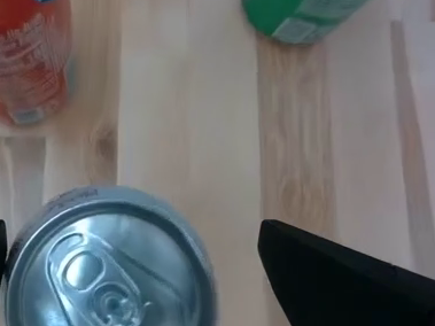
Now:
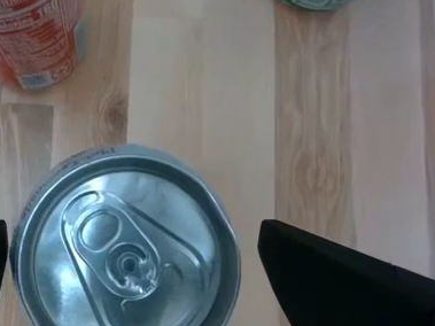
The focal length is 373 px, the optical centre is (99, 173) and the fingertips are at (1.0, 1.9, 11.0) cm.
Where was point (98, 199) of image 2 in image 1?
[82, 241]
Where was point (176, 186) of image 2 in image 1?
[159, 225]
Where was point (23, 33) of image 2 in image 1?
[15, 76]
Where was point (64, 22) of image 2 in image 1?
[54, 63]
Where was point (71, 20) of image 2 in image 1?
[60, 60]
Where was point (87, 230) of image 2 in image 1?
[72, 270]
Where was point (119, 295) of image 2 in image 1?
out of view
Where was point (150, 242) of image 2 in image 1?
[132, 282]
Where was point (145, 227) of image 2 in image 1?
[127, 268]
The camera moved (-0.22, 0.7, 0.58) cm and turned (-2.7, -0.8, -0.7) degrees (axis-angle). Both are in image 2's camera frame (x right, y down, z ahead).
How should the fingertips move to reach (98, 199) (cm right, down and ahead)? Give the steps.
Match in image 1: (82, 241)
Lens distortion: small
With the camera's turn undone = (82, 241) rotated by (2.7, 0.8, 0.7) degrees = (87, 223)
Parallax in y = 223 − 199 = 24 px
Pixels from centre = 223 − 173 = 50 px
Depth = (focal length × move down − pixels from centre × move ahead) / parallax = (373 × 0.7 − 50 × 0.58) / 24 = (261.1 − 29) / 24 = 232.1 / 24 = 9.7 cm
Right of the camera = (x − centre x) × depth / focal length = (98 − 99) × 9.7 / 373 = 0.0 cm
Down from the camera = (y − centre y) × depth / focal length = (199 − 173) × 9.7 / 373 = 0.7 cm
Offset = (right, down, depth) − fingertips = (0.0, 0.7, 9.7) − (1.0, 1.9, 11.0) = (-1.0, -1.2, -1.3) cm
If I closed now, would that point be between the fingertips? maybe
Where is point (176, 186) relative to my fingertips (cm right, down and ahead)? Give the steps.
Match in image 1: (159, 225)
Lens distortion: small
With the camera's turn undone = (159, 225) rotated by (2.7, 0.8, 0.7) degrees = (163, 208)
Parallax in y = 208 − 186 = 22 px
Pixels from centre = 208 − 173 = 35 px
Depth = (focal length × move down − pixels from centre × move ahead) / parallax = (373 × 0.7 − 35 × 0.58) / 22 = (261.1 − 20.3) / 22 = 240.8 / 22 = 10.9 cm
Right of the camera = (x − centre x) × depth / focal length = (176 − 99) × 10.9 / 373 = 2.3 cm
Down from the camera = (y − centre y) × depth / focal length = (186 − 173) × 10.9 / 373 = 0.4 cm
Offset = (right, down, depth) − fingertips = (2.3, 0.4, 10.9) − (1.0, 1.9, 11.0) = (1.3, -1.5, -0.1) cm
If I closed now, would that point be between the fingertips? maybe
